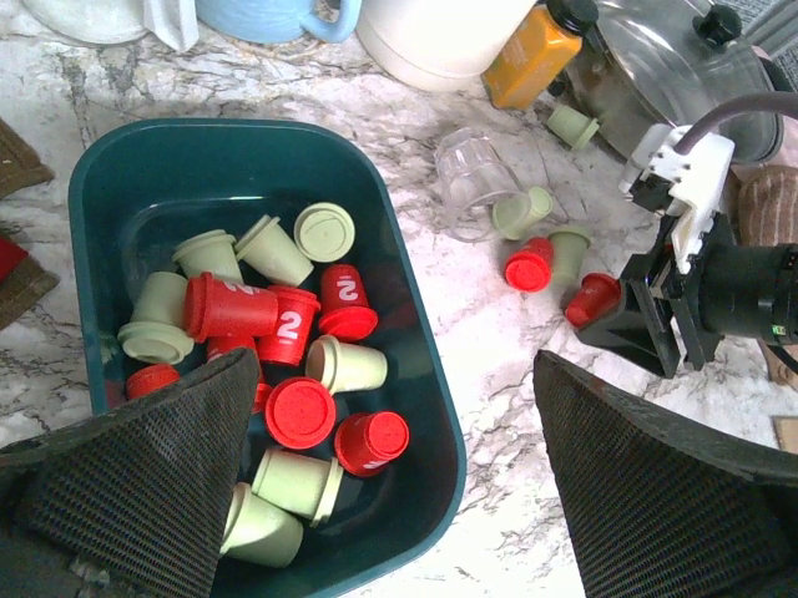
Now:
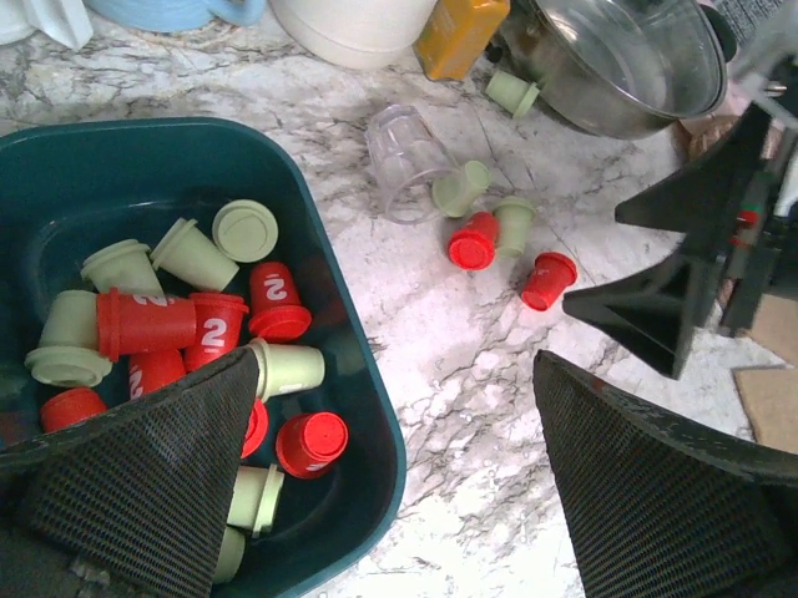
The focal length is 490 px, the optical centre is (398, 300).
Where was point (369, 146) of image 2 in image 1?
[438, 164]
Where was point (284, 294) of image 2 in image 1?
[355, 296]
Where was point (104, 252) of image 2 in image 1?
[195, 239]
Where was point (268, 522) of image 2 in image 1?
[328, 512]
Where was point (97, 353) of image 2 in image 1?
[184, 332]
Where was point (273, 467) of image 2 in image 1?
[335, 461]
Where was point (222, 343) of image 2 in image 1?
[295, 336]
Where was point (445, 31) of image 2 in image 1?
[516, 63]
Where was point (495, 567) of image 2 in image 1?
[532, 586]
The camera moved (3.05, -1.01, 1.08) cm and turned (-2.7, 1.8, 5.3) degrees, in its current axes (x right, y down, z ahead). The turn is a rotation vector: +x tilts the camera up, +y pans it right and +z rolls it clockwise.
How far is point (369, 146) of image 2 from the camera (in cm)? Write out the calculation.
Match in image 1: (438, 164)
Lens distortion: small
Without the rotation = (438, 164) rotated by (2.7, -1.8, -5.3) degrees = (409, 137)
Shift in x = 409 − 369 = 40 px
Pixels from centre = 409 − 398 = 11 px
Depth = (focal length × move right − pixels from centre × move ahead) / shift = (490 × 3.05 − 11 × 1.08) / 40 = (1494.5 − 11.88) / 40 = 1482.62 / 40 = 37.1 cm
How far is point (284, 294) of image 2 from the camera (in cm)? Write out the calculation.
Match in image 1: (355, 296)
Lens distortion: small
Without the rotation = (355, 296) rotated by (2.7, -1.8, -5.3) degrees = (338, 278)
Shift in x = 338 − 284 = 54 px
Pixels from centre = 338 − 398 = -60 px
Depth = (focal length × move right − pixels from centre × move ahead) / shift = (490 × 3.05 − (-60) × 1.08) / 54 = (1494.5 − (-64.8)) / 54 = 1559.3 / 54 = 28.9 cm
